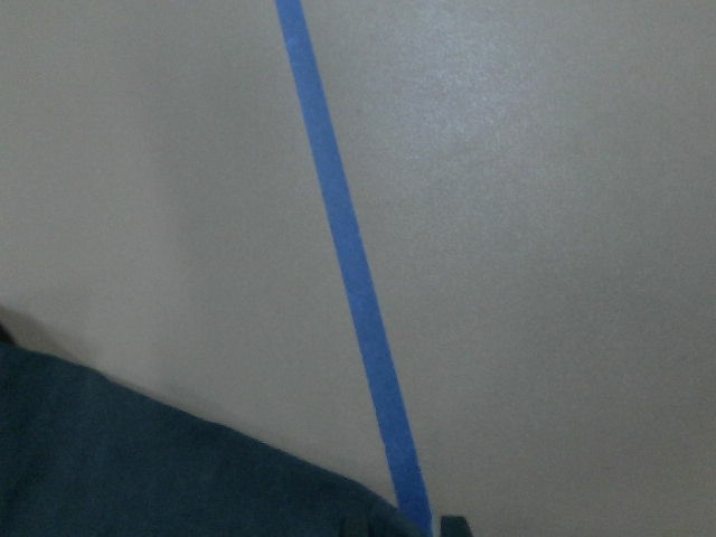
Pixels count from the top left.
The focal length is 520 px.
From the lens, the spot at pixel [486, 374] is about 16.8cm away.
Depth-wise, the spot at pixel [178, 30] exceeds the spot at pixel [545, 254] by 5.0cm.
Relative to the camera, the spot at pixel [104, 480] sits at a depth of 18.6cm.
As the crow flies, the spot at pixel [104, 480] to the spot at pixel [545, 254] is 17.4cm.
